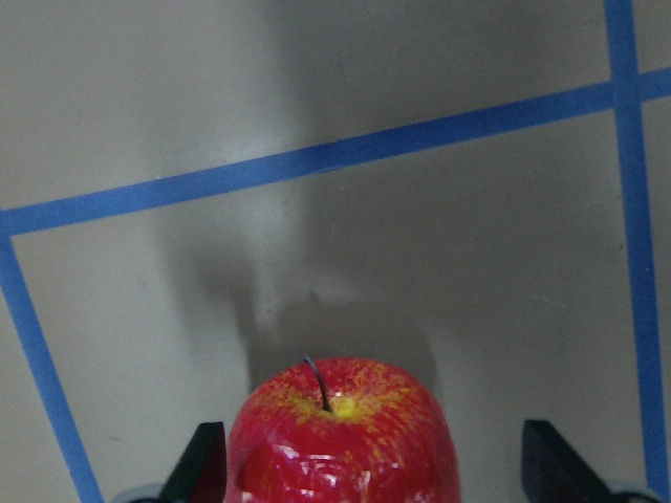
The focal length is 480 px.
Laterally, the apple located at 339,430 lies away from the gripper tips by 12 mm to the left.
